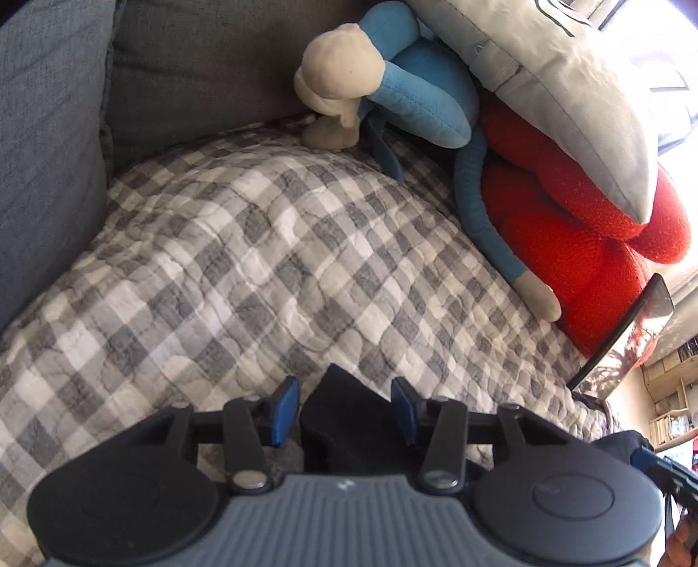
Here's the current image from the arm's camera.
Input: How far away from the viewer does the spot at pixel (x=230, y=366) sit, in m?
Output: 0.154 m
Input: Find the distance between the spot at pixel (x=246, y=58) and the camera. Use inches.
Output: 6.8 in
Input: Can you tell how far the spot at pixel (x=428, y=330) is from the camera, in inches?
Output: 8.4 in
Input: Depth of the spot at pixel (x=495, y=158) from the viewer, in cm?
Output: 34.5 cm
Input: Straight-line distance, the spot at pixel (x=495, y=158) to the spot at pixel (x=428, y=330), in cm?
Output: 27.5 cm
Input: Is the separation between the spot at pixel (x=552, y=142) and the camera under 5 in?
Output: no
